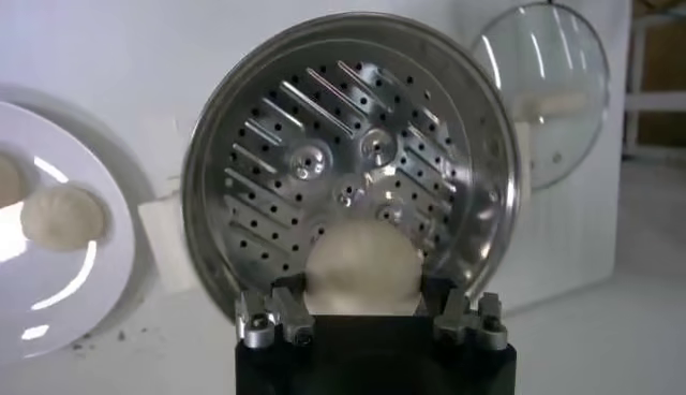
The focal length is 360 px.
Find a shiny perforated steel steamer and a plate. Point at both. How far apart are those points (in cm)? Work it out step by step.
Shiny perforated steel steamer: at (356, 127), depth: about 34.7 cm
Plate: at (60, 287), depth: about 44.4 cm
Gap across the image: about 41.2 cm
Depth gap = 44.4 - 34.7 = 9.7 cm
Total distance = sqrt(gap across the image^2 + depth gap^2) = sqrt(41.2^2 + 9.7^2) = 42.3 cm
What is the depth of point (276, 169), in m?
0.336
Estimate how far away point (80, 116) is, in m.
0.414
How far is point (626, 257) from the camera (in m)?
0.783
